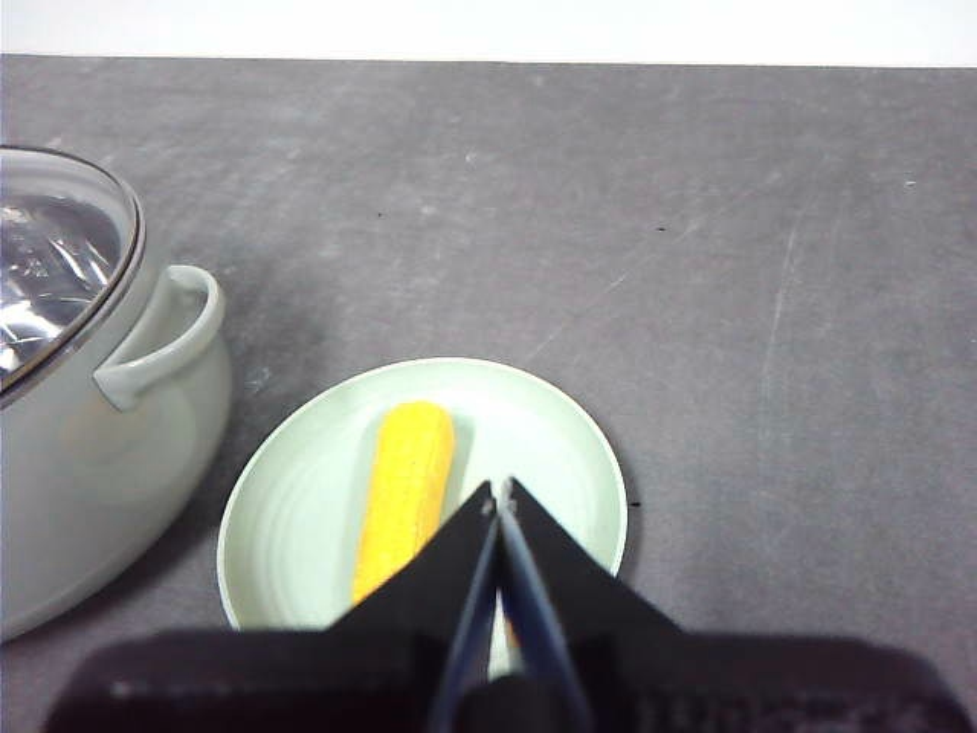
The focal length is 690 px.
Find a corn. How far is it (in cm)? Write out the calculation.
Position in the image: (415, 443)
Edge pixels: (369, 498), (439, 510)
Size in pixels = √((439 - 369)² + (510 - 498)²) = 71 px
Actual size ≈ 3.5 cm
Depth = focal length · actual size / size in pixels = 690 · 3.5 / 71 = 34.0 cm
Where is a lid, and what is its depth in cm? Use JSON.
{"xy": [69, 217], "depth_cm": 39.9}
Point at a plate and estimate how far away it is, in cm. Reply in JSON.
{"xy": [296, 504], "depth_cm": 37.4}
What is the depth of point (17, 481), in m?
0.27
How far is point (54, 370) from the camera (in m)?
0.27
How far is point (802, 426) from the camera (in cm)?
39.4
